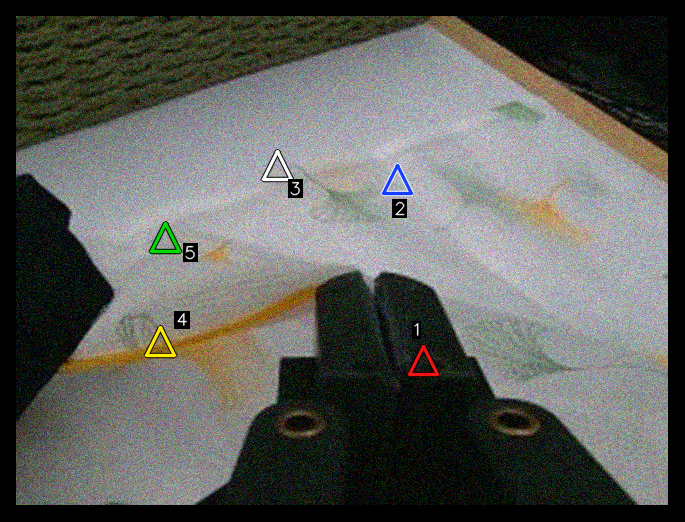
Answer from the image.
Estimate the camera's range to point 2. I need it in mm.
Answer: approximately 351 mm
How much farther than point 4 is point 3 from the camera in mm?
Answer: approximately 105 mm
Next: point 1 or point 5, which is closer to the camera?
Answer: point 1
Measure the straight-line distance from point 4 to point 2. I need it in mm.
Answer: approximately 173 mm
